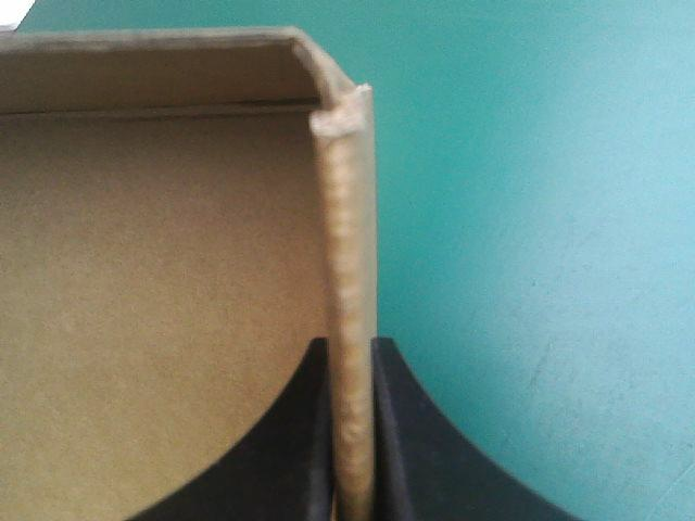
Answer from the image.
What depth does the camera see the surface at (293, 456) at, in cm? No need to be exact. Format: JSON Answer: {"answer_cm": 7}
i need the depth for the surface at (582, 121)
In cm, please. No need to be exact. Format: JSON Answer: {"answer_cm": 37}
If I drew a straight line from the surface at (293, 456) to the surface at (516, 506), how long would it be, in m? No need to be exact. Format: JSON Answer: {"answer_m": 0.03}
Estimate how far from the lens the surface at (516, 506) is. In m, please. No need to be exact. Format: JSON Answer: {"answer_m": 0.06}
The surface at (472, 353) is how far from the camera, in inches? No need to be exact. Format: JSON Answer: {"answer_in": 13}
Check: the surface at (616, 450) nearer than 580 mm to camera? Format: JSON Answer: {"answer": true}
